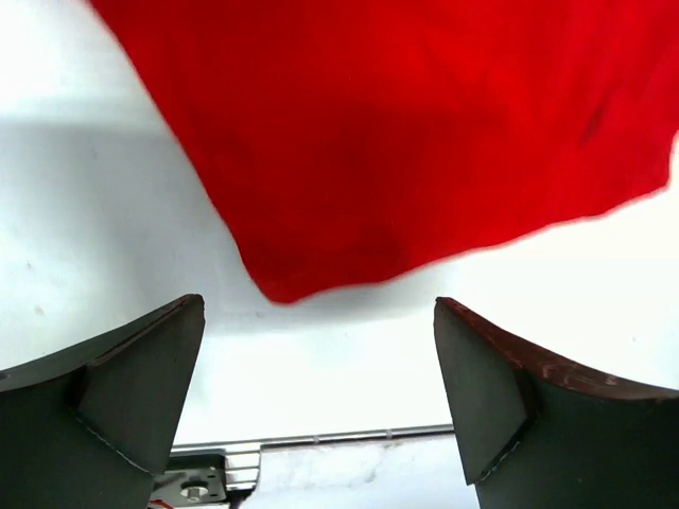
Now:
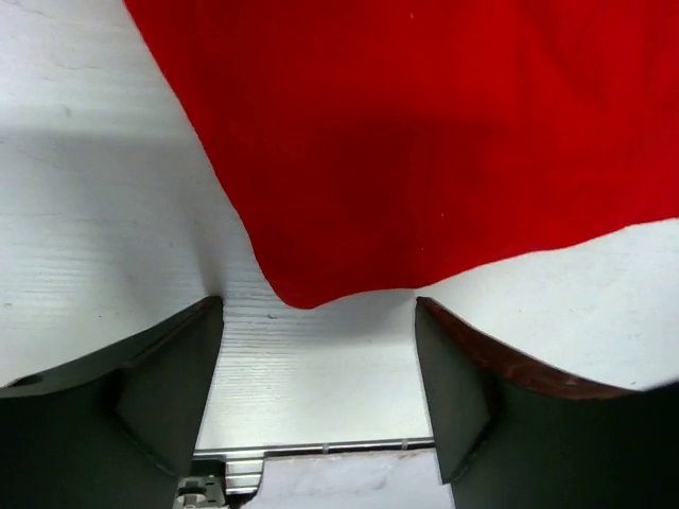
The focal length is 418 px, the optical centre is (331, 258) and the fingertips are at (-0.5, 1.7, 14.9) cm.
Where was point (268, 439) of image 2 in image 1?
[262, 432]
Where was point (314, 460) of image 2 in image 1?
[306, 452]
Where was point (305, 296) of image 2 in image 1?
[285, 293]
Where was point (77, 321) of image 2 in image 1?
[94, 324]
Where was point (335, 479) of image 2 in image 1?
[328, 472]
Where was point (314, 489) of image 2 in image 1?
[309, 482]
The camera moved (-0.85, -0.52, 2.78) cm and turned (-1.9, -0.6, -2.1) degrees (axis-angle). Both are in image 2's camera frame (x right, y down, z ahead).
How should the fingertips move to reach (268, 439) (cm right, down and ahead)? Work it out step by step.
In image 1: (262, 432)
Lens distortion: small
With the camera's turn undone = (262, 432) rotated by (1.9, 0.6, 2.1) degrees = (261, 413)
Shift in y = 413 - 439 = -26 px
Pixels from centre = 413 - 258 = 155 px
Depth = (focal length × move down - pixels from centre × move ahead) / shift = (418 × (-0.52) - 155 × 2.78) / (-26) = (-217.36 - 430.9) / (-26) = -648.26 / (-26) = 24.9 cm
Right of the camera = (x - centre x) × depth / focal length = (268 - 331) × 24.9 / 418 = -3.8 cm
Down from the camera = (y - centre y) × depth / focal length = (439 - 258) × 24.9 / 418 = 10.8 cm
Offset = (right, down, depth) - fingertips = (-3.8, 10.8, 24.9) - (-0.5, 1.7, 14.9) = (-3.3, 9.1, 10.0) cm
Would closing now pinch that exact spot? no
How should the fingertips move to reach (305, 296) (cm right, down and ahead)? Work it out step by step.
In image 1: (285, 293)
Lens distortion: small
With the camera's turn undone = (285, 293) rotated by (1.9, 0.6, 2.1) degrees = (289, 277)
Shift in y = 277 - 296 = -19 px
Pixels from centre = 277 - 258 = 19 px
Depth = (focal length × move down - pixels from centre × move ahead) / shift = (418 × (-0.52) - 19 × 2.78) / (-19) = (-217.36 - 52.82) / (-19) = -270.18 / (-19) = 14.2 cm
Right of the camera = (x - centre x) × depth / focal length = (305 - 331) × 14.2 / 418 = -0.9 cm
Down from the camera = (y - centre y) × depth / focal length = (296 - 258) × 14.2 / 418 = 1.3 cm
Offset = (right, down, depth) - fingertips = (-0.9, 1.3, 14.2) - (-0.5, 1.7, 14.9) = (-0.4, -0.4, -0.7) cm
Would closing now pinch that exact spot? yes
